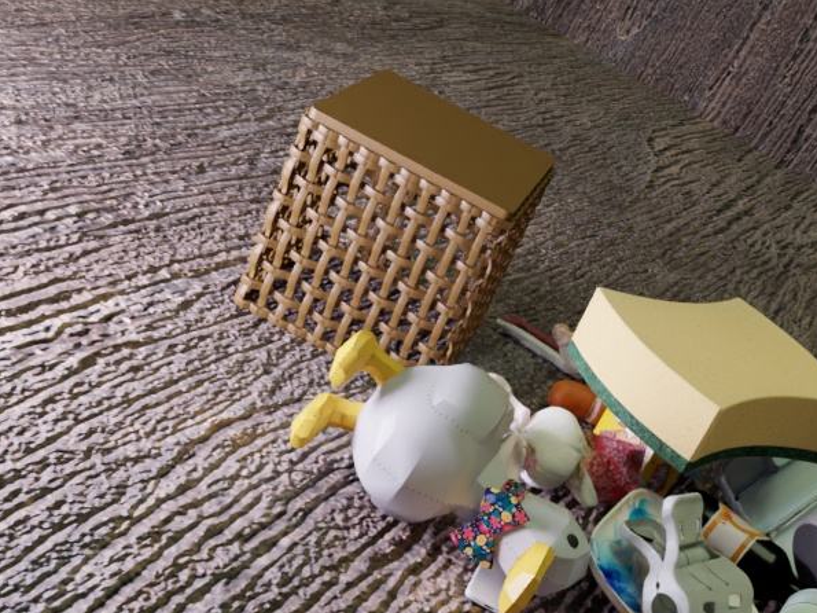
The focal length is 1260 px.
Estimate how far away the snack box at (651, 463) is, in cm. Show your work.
Edges: (595, 421), (672, 489)
True size ≈ 10.6 cm
Size in the image = sqrt((672 - 595)^2 + (489 - 421)^2) = 103 px
Distance = focal length * true size / size in the image = 1260 * 10.6 / 103 = 129.7 cm
